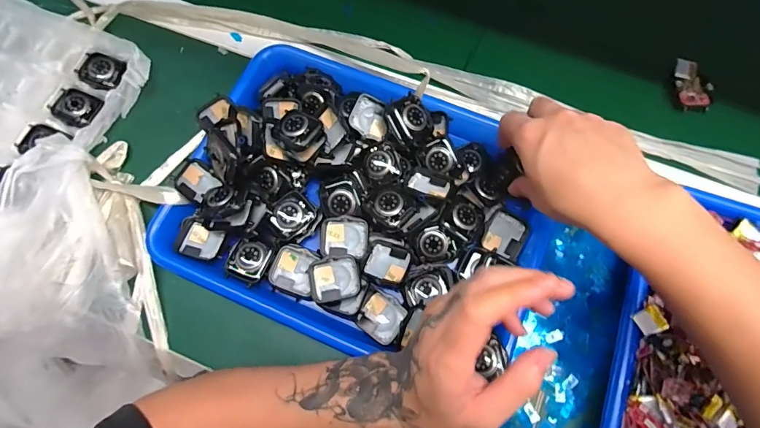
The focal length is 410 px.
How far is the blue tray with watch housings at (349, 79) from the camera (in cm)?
37.2
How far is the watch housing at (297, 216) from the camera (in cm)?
37.5
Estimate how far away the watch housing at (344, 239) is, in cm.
36.6
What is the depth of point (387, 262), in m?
0.355
